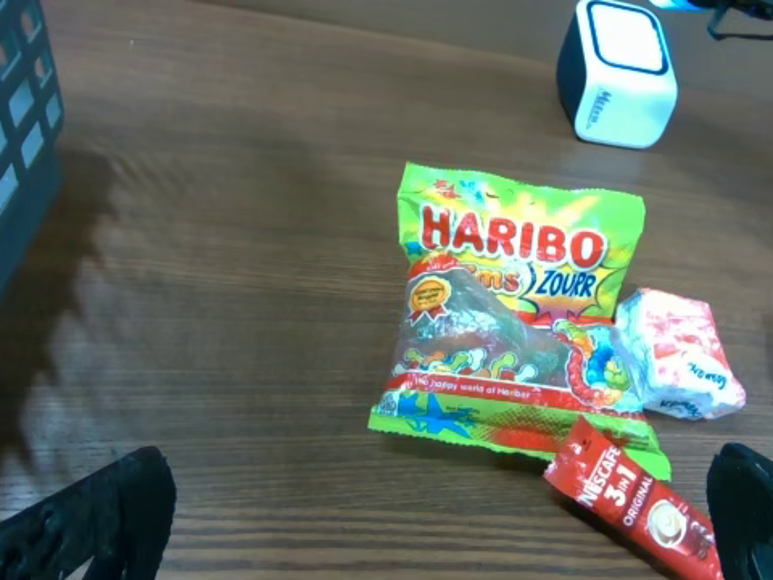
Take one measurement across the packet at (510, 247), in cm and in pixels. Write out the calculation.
True span ≈ 13.2 cm
Edge pixels: (399, 232), (627, 264)
Apparent span = sqrt((627 - 399)^2 + (264 - 232)^2) = 230 px
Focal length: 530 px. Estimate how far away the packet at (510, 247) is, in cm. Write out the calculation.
Depth = focal length * true span / apparent span = 530 * 13.2 / 230 = 30.4 cm
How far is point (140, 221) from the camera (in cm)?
30.2
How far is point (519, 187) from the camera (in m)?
0.31
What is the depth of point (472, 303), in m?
0.26
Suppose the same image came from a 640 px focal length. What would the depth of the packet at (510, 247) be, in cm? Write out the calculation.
Depth = focal length * true span / apparent span = 640 * 13.2 / 230 = 36.7 cm
